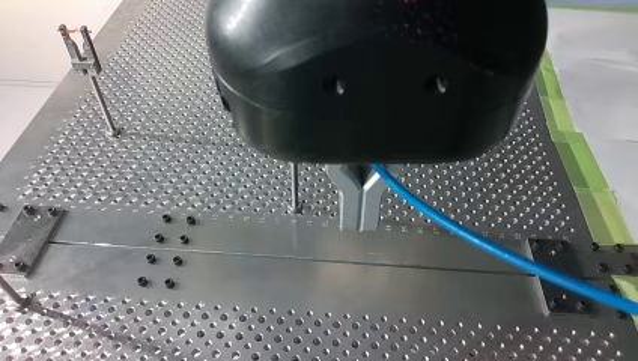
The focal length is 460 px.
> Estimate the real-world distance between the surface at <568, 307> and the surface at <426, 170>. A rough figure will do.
10 in
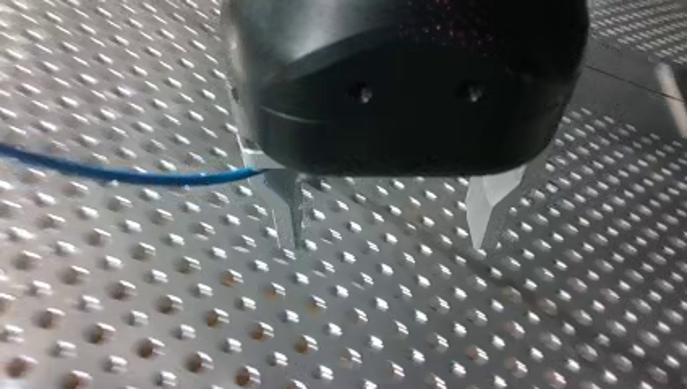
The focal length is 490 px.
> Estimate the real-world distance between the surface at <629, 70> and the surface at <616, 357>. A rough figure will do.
12 in
